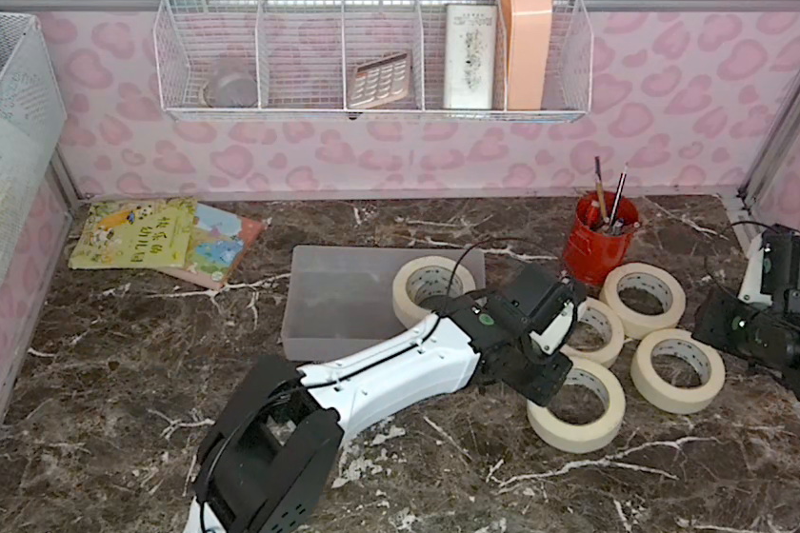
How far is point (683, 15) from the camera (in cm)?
102.7
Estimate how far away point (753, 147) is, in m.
1.20
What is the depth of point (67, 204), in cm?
124.7
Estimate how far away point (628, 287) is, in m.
1.11
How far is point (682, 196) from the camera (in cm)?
124.2
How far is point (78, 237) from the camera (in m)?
1.19
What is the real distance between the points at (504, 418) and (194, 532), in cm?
50.1
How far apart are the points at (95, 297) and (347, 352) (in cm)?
41.2
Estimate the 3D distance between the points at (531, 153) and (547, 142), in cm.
3.4
